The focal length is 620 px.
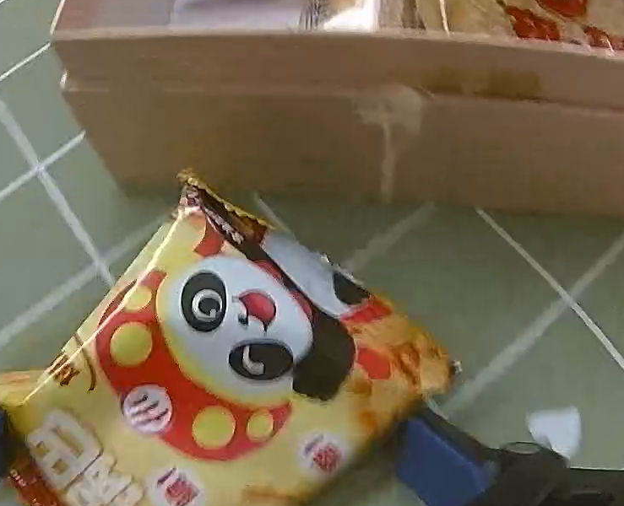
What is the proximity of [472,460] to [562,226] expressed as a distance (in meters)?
0.101

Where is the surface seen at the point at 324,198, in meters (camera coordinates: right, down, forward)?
(0.004, -0.016, 0.185)

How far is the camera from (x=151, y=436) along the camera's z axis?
12.3 centimetres

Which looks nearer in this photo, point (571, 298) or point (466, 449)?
point (466, 449)

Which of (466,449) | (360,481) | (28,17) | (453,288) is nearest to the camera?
(466,449)

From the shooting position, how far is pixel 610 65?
124 mm

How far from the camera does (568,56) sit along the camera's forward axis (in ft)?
0.408

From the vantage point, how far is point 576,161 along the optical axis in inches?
6.08

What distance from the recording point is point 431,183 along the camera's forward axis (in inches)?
6.77

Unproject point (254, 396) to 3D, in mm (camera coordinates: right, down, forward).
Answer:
(-11, 29, 126)

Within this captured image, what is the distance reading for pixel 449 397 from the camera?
0.162m

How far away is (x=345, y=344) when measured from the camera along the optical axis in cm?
13.0

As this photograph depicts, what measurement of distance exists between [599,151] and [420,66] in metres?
0.055

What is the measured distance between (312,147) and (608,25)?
0.102 m

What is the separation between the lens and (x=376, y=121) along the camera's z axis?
0.468 feet

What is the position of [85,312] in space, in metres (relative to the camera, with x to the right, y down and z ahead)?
(-0.066, 0.018, 0.177)

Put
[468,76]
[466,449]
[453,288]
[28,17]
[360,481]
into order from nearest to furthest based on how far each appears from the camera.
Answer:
[466,449]
[468,76]
[360,481]
[453,288]
[28,17]

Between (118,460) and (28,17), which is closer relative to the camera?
(118,460)

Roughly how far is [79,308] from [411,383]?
0.102 metres

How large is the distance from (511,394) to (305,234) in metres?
0.074

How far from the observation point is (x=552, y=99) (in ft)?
0.449
